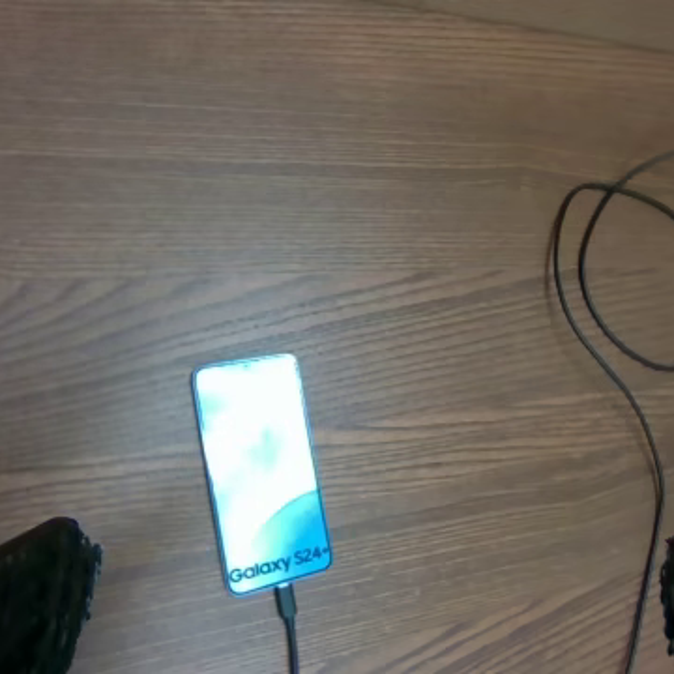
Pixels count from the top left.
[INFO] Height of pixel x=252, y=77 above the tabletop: 0.0 cm
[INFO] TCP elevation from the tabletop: 35.4 cm
